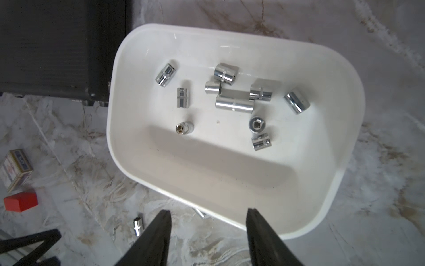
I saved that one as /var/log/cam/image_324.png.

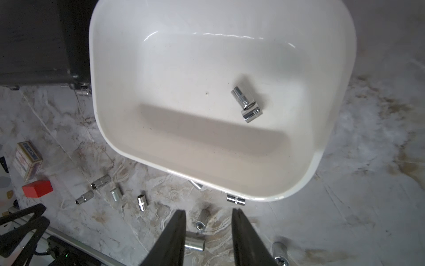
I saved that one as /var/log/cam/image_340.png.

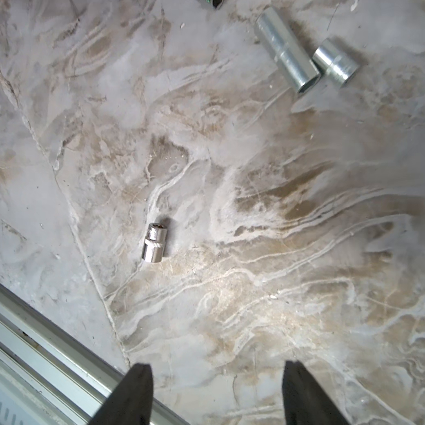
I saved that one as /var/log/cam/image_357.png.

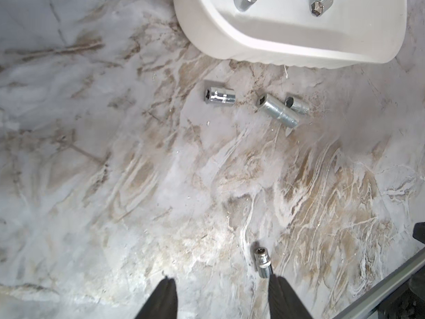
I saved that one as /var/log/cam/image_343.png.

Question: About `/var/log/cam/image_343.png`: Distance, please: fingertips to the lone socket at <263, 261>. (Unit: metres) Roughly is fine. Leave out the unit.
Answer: 0.15

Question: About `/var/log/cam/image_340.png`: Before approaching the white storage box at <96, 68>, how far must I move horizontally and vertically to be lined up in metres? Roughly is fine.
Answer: left by 0.13, then up by 0.07

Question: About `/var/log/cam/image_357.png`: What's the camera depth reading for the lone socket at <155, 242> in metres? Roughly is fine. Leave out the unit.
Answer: 0.21

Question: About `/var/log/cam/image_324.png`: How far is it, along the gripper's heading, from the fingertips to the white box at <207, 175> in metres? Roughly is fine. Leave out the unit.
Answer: 0.10

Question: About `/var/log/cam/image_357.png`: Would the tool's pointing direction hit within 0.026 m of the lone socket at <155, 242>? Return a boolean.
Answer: False

